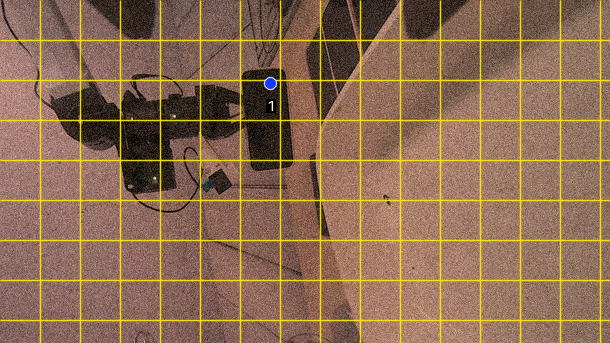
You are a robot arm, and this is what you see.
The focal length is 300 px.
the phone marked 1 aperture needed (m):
0.064
